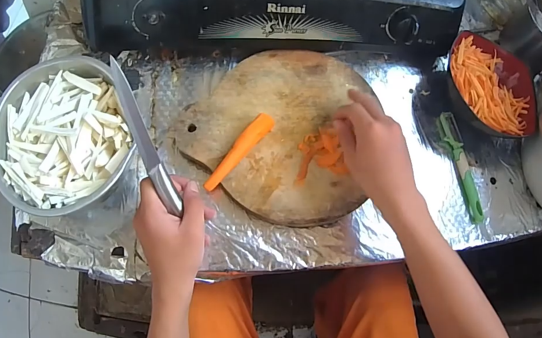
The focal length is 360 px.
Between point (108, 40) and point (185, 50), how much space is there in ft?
0.389

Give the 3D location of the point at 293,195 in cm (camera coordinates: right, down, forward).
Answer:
(2.6, 3.1, 41.6)

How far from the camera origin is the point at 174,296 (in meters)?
0.338

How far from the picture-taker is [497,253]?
1.039 meters

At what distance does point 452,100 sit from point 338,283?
36.7 centimetres

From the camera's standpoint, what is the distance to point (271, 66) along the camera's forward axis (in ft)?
1.540

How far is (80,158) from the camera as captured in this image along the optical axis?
359mm

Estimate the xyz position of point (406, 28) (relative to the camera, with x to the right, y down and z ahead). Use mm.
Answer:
(187, -196, 445)

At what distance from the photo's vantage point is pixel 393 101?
0.495 meters

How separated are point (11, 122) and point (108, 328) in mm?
734

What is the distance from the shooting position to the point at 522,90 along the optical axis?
1.569ft

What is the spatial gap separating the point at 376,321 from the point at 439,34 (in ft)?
1.458

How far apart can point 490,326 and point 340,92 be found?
348 millimetres

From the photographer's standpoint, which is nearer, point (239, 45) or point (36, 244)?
point (36, 244)

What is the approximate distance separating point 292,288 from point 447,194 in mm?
628

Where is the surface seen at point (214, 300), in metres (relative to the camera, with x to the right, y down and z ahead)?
(-0.075, 0.168, 0.429)

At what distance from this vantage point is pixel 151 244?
1.107 feet

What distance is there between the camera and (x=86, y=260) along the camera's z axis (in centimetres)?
38.1

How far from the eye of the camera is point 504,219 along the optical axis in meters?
0.458

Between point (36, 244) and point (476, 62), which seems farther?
point (476, 62)
